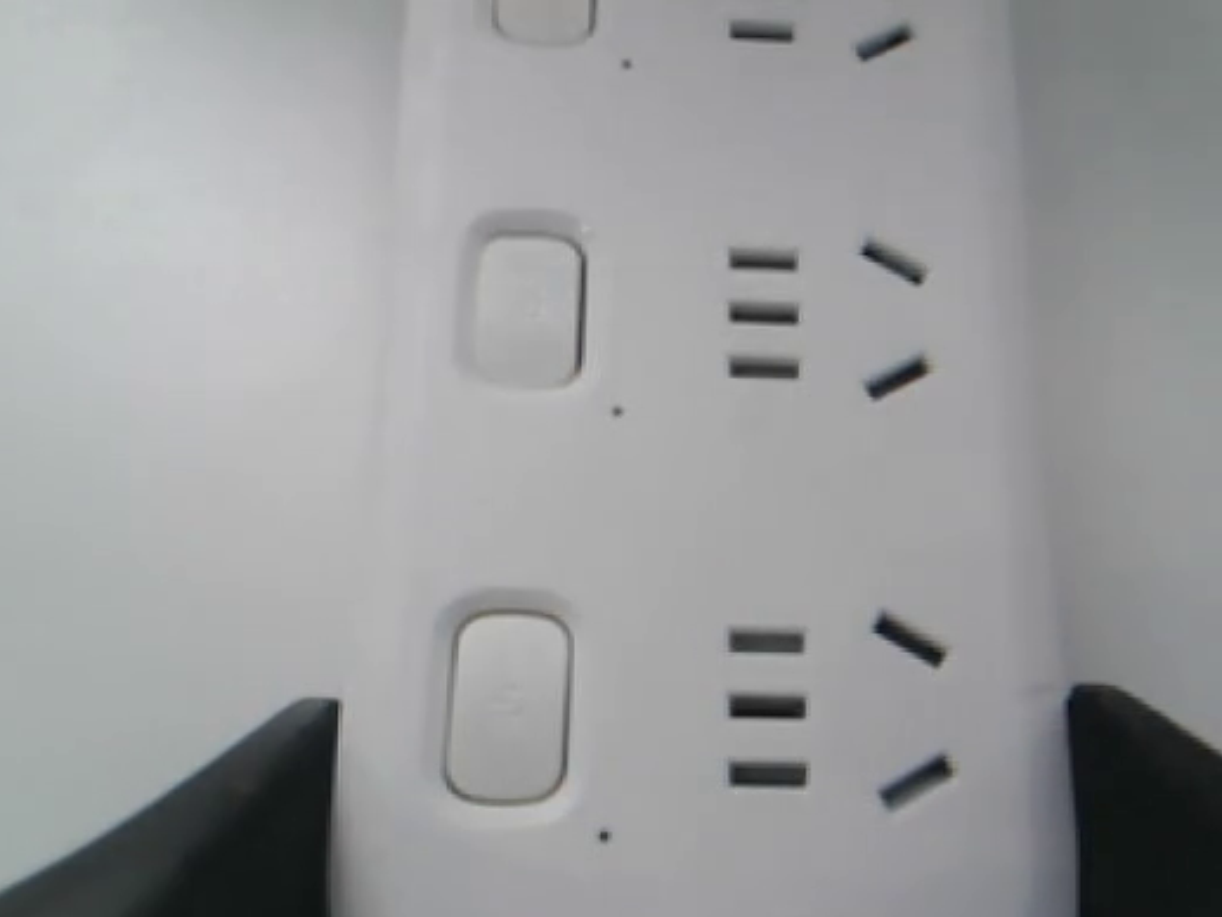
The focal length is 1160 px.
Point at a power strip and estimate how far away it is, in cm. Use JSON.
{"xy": [698, 899], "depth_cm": 9.7}
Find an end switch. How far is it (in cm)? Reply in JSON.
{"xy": [511, 700], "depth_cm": 10.1}
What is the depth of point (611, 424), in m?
0.108
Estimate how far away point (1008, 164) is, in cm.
12.0
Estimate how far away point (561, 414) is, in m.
0.108
